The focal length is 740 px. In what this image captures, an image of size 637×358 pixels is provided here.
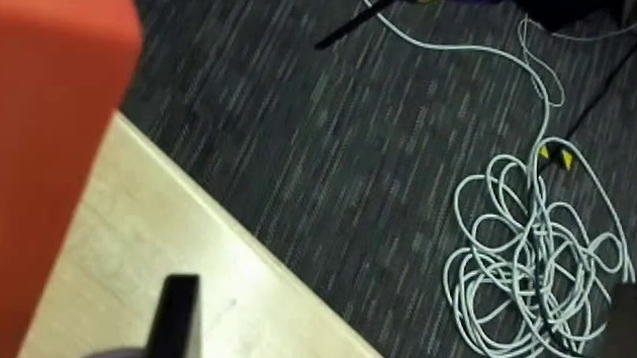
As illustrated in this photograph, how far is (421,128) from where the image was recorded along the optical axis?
1684 millimetres

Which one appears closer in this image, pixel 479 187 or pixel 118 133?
pixel 118 133

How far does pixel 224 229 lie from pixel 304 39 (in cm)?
132.0

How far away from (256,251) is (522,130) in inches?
66.57

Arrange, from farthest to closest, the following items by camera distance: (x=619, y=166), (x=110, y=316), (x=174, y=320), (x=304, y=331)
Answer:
(x=619, y=166) → (x=304, y=331) → (x=110, y=316) → (x=174, y=320)

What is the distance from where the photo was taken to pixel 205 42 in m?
1.42

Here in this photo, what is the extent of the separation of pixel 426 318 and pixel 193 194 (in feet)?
4.44

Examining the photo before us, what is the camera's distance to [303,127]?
4.923 feet

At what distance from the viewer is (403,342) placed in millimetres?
1505

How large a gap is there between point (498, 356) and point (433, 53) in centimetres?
71.2

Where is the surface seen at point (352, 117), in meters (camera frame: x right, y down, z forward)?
(0.070, -0.128, 1.580)

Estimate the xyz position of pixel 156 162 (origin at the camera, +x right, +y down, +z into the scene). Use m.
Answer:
(-0.058, -0.006, 0.263)

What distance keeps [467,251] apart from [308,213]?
43.7 cm

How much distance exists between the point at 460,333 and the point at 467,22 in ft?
2.53

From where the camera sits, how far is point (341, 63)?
5.244ft

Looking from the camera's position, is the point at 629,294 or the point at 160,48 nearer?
the point at 629,294

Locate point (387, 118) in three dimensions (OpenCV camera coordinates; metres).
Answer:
(0.149, -0.129, 1.636)

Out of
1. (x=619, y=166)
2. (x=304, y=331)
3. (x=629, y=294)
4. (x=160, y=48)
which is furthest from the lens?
(x=619, y=166)

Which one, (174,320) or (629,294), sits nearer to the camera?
(174,320)

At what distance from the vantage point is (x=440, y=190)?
1678 millimetres

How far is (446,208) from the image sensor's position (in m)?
1.67

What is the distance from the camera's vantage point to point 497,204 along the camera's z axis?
1781 millimetres

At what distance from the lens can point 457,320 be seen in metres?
1.62
